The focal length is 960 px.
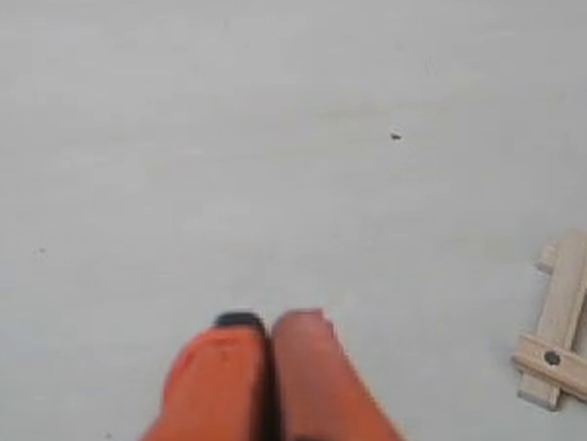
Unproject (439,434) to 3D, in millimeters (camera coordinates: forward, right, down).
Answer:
(460, 67, 98)

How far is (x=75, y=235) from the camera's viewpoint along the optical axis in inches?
19.99

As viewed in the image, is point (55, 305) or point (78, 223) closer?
point (55, 305)

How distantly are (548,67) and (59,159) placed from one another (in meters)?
0.345

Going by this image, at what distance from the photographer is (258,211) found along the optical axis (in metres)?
0.538

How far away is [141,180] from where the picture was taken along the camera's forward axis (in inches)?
21.29

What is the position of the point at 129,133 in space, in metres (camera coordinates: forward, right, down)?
(0.565, -0.097, -0.051)

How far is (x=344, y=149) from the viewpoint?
58.3 centimetres

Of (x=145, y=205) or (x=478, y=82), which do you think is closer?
(x=145, y=205)

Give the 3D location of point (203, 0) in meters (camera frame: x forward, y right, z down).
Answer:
(0.667, -0.064, -0.155)

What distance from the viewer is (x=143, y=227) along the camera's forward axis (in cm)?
51.8

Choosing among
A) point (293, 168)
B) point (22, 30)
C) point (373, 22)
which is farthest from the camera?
point (373, 22)

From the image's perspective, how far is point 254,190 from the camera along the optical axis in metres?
0.549

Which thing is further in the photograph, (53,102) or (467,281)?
(53,102)

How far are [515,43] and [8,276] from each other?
1.296ft

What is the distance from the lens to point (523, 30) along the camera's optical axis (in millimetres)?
698

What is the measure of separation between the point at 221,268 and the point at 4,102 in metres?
0.176

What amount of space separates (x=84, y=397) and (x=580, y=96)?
39.1 cm

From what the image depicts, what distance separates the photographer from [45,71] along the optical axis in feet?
1.946

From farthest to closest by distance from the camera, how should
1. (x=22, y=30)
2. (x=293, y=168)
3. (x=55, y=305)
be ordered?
(x=22, y=30), (x=293, y=168), (x=55, y=305)

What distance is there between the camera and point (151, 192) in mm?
536

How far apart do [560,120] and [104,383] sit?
0.349 m

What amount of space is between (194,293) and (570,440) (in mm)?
193
